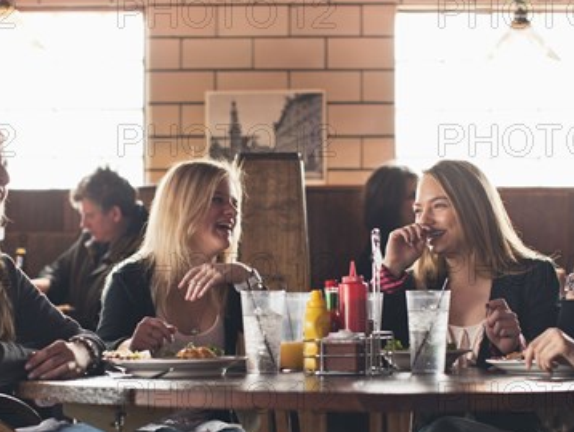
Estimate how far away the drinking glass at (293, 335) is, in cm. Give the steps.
Edge pixels: (298, 292), (290, 370)
Physical size ≈ 16.1 cm
Size in the image = √((298 - 290)² + (370 - 292)²) = 78 px
Focal length ≈ 1250 px
Depth = focal length × physical size / size in the image = 1250 × 16.1 / 78 = 258.0 cm
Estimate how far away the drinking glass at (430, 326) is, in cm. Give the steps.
Edge pixels: (428, 290), (428, 373)
Physical size ≈ 16.1 cm
Size in the image = 373 - 290 = 83 px
Depth = focal length × physical size / size in the image = 1250 × 16.1 / 83 = 242.5 cm
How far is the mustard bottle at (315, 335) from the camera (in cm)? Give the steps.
Edge pixels: (316, 289), (314, 372)
Physical size ≈ 16.6 cm
Size in the image = √((316 - 314)² + (372 - 289)²) = 83 px
Depth = focal length × physical size / size in the image = 1250 × 16.6 / 83 = 250.0 cm
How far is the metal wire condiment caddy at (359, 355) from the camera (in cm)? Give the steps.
Edge pixels: (318, 365), (392, 365)
Physical size ≈ 14.2 cm
Size in the image = 392 - 318 = 74 px
Depth = focal length × physical size / size in the image = 1250 × 14.2 / 74 = 239.9 cm
